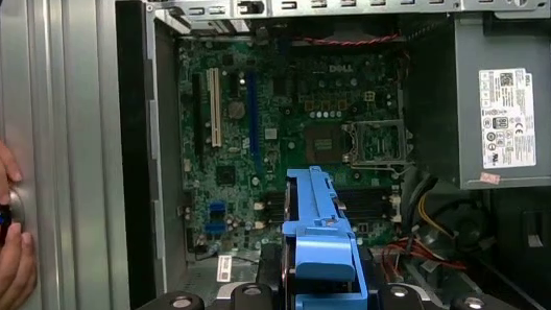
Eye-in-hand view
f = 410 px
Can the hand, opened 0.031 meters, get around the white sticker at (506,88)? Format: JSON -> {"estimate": false}
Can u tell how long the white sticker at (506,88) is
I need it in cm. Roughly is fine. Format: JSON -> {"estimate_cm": 8}
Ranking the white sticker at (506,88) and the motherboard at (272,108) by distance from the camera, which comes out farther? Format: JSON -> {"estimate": "motherboard"}
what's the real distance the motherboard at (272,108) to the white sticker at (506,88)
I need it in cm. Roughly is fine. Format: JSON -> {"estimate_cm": 24}
